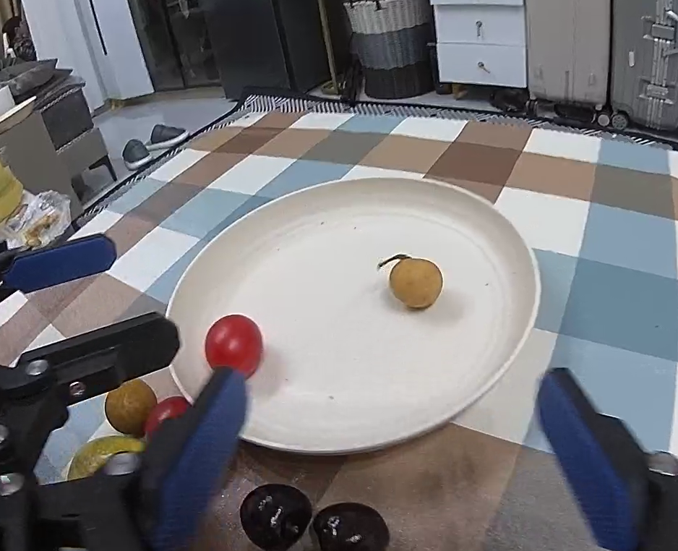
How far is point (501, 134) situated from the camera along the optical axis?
41.8 centimetres

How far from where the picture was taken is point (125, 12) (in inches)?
104.33

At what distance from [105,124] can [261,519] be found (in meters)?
3.585

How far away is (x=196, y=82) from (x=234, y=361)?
3.046m

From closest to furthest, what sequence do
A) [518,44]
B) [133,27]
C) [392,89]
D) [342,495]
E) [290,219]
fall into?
[342,495]
[290,219]
[518,44]
[392,89]
[133,27]

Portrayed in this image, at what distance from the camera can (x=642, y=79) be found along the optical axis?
4.102 ft

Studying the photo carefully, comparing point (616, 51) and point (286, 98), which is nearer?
point (616, 51)

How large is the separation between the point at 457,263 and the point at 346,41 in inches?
87.28

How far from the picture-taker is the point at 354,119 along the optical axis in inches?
20.36

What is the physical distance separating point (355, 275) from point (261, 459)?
0.135 metres

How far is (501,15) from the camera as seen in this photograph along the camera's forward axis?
57.16 inches

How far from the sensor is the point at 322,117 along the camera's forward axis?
0.541 m

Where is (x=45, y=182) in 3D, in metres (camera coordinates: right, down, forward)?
(-1.009, -0.298, 1.243)

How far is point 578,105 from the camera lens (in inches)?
58.95

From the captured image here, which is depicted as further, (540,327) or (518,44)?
(518,44)

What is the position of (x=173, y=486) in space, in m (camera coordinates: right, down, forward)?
(-0.032, 0.039, 0.073)

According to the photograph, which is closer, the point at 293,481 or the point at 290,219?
the point at 293,481

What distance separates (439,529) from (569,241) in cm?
21.3

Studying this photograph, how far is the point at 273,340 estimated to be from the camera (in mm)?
265

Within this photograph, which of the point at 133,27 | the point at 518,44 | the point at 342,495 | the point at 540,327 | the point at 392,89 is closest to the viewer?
the point at 342,495

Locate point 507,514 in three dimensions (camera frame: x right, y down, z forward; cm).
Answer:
(6.9, 10.4, 16.0)

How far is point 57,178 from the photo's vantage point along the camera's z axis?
1.297 meters

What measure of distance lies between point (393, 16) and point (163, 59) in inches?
76.14
